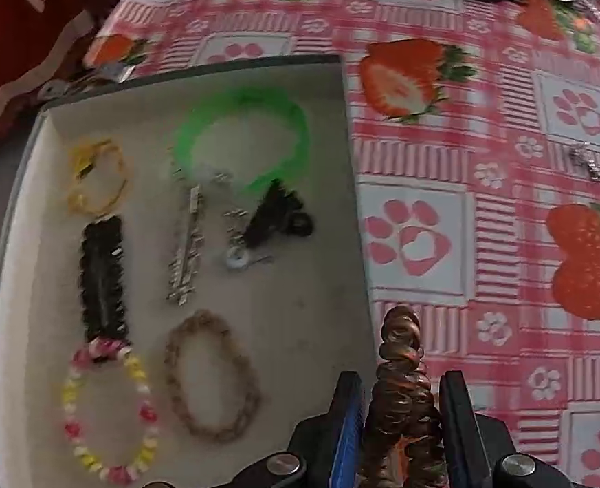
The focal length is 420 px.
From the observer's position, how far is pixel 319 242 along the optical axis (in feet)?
0.73

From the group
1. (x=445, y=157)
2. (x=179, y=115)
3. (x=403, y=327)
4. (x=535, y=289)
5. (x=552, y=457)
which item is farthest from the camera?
(x=179, y=115)

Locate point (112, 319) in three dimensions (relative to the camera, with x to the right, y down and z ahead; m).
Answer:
(-0.103, 0.037, 0.210)

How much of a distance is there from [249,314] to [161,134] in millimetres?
135

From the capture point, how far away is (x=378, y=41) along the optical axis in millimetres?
288

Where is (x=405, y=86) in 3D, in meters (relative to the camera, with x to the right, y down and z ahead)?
(0.067, -0.108, 0.269)

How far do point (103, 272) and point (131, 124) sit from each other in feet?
0.35

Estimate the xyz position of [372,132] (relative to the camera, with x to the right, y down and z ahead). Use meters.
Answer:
(0.043, -0.069, 0.255)

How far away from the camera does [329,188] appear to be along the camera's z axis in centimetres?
23.3

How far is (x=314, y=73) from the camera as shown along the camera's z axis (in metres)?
0.25

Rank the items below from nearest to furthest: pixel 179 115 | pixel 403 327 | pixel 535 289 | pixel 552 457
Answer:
pixel 403 327
pixel 552 457
pixel 535 289
pixel 179 115

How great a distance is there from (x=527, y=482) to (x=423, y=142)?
0.22 metres

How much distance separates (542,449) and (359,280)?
5.20 inches

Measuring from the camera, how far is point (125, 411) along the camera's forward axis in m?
0.20

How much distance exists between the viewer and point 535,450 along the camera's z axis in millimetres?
173

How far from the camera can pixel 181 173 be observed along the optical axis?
9.77 inches

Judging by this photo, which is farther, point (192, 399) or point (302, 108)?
point (302, 108)

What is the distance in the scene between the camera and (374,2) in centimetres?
31.0

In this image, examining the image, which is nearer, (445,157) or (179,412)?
(179,412)

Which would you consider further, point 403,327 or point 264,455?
point 264,455

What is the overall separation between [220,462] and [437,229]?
16.7cm

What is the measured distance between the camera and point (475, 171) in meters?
0.24
